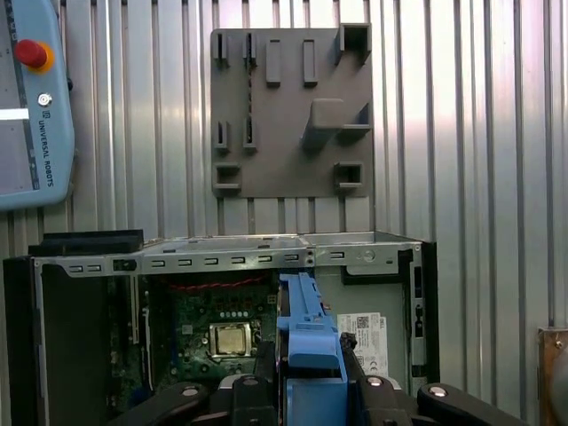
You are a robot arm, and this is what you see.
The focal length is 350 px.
Range to the spot at pixel (x=164, y=136)? Reply in plain English. Its depth is about 17.9 inches.
What's the length of the vector from the spot at pixel (x=217, y=48) to the spot at pixel (x=216, y=321)? Reply in plain English. Best guess: 13.3 inches.
Let me know the depth of the spot at pixel (x=477, y=218). Reply in plain English. Somewhere near 18.2 inches.
Depth reading at the spot at pixel (x=79, y=162)? Reply in plain English. Somewhere near 17.9 inches.
Find the depth of the spot at pixel (x=217, y=48). Reply in plain English. Roughly 16.8 inches from the viewpoint.
Based on this photo, what's the distance between the spot at pixel (x=164, y=136) and the spot at pixel (x=367, y=224)? Reply in plain English. 11.3 inches
At what distance from the camera does the spot at pixel (x=367, y=224) appear? Reply in plain English. The depth is 18.1 inches.
What's the depth to the spot at pixel (x=126, y=368)? Reply in plain English. Roughly 17.5 inches from the viewpoint.
